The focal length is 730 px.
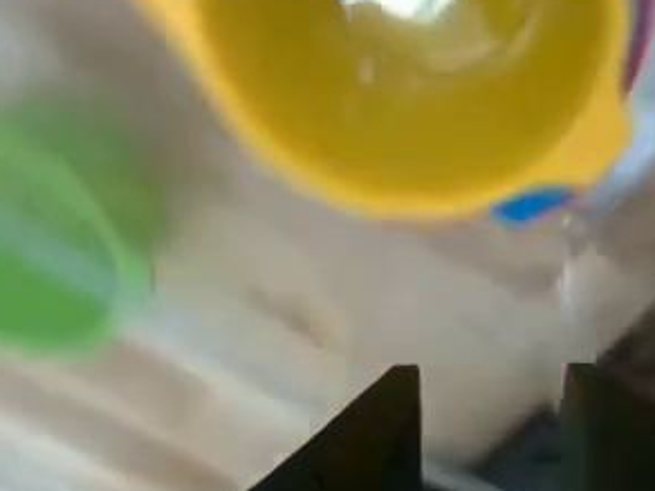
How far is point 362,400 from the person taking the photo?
0.091 meters

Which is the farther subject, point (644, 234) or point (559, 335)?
point (559, 335)

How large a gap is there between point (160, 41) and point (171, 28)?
8.2cm

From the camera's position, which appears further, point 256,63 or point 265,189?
point 265,189

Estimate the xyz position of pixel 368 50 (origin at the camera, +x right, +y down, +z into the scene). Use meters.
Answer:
(0.009, -0.039, 0.149)

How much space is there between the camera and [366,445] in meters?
0.076

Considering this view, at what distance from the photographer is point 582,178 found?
133 millimetres

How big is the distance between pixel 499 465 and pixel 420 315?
7.2 centimetres

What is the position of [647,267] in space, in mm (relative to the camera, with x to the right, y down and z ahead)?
(100, 7, 215)

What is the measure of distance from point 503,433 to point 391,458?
0.681ft

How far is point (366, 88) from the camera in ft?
0.485

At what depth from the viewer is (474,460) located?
27.6 cm

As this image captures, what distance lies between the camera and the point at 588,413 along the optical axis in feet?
0.283

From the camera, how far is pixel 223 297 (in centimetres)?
25.9

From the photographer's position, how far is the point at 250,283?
0.253 metres

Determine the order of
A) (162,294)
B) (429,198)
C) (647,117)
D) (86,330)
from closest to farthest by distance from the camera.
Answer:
(429,198) < (647,117) < (86,330) < (162,294)

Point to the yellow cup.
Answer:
[398,28]

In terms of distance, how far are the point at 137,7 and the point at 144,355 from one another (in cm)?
13.0
